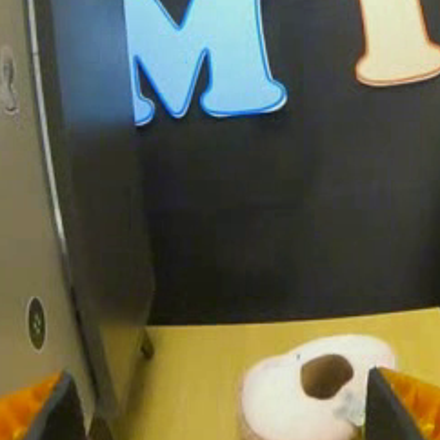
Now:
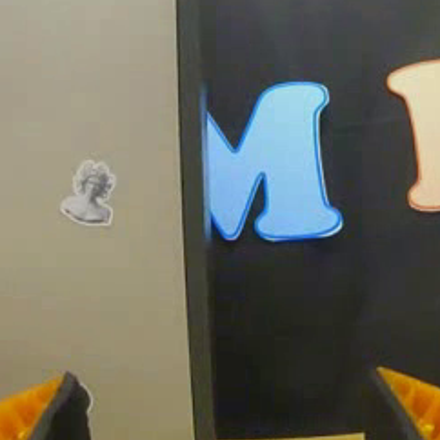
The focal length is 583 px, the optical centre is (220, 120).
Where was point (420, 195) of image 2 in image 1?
[368, 69]
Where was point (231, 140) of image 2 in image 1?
[174, 17]
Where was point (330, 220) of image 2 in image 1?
[274, 95]
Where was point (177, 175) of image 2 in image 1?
[29, 51]
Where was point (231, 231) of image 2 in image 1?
[178, 108]
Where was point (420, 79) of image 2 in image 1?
out of view
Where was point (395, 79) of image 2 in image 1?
out of view
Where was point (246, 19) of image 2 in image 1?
out of view
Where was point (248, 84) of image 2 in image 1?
out of view
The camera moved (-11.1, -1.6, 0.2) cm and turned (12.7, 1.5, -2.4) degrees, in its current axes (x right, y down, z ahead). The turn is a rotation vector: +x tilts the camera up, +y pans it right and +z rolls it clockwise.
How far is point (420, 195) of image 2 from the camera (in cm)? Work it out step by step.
Match in image 1: (368, 69)
Lens distortion: too large to triangulate
Estimated depth ≈ 87.4 cm
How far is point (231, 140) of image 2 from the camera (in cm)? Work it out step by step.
Match in image 1: (174, 17)
Lens distortion: too large to triangulate
Estimated depth ≈ 92.1 cm
